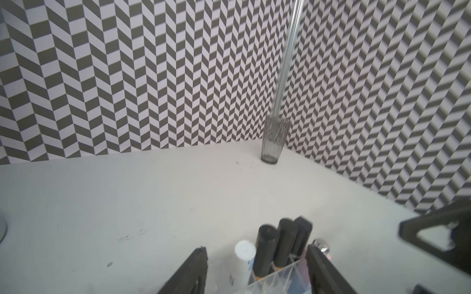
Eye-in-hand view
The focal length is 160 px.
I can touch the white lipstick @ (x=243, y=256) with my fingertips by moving 0.6 centimetres to the left, 4.4 centimetres down and 2.6 centimetres forward.
